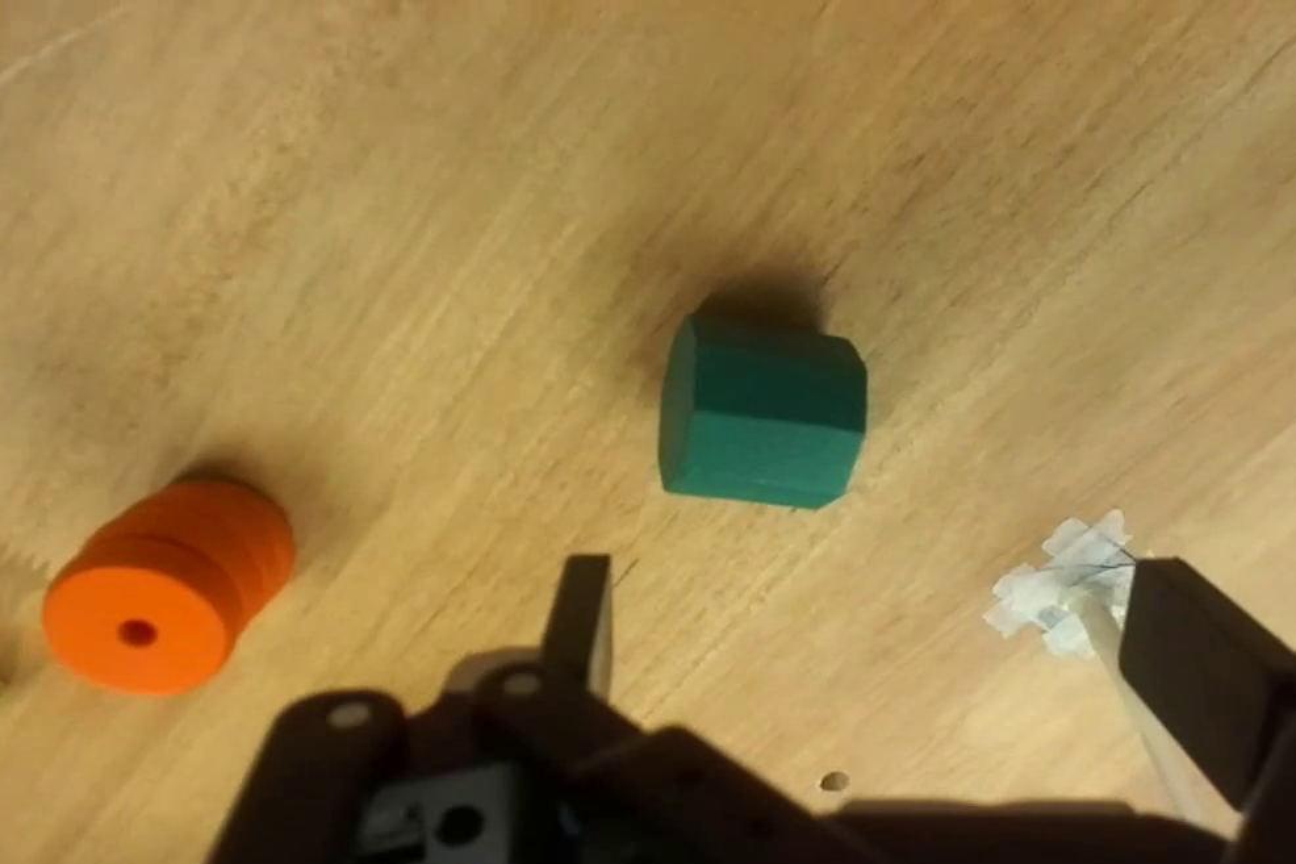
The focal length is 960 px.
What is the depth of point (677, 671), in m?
0.28
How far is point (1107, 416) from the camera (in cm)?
25.1
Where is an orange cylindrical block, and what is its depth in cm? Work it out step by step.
Pixel: (178, 570)
Edges: (98, 530), (238, 636)
Span in the image = sqrt((238 - 98)**2 + (636 - 530)**2) = 176 px
Real span ~ 3.6 cm
Distance from the camera = focal length * real span / span in the image = 960 * 3.6 / 176 = 19.6 cm
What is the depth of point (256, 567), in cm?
22.1
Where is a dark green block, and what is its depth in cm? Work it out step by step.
Pixel: (763, 399)
Edges: (753, 502), (773, 329)
Span in the image = sqrt((773 - 753)**2 + (502 - 329)**2) = 174 px
Real span ~ 3.8 cm
Distance from the camera = focal length * real span / span in the image = 960 * 3.8 / 174 = 21.0 cm
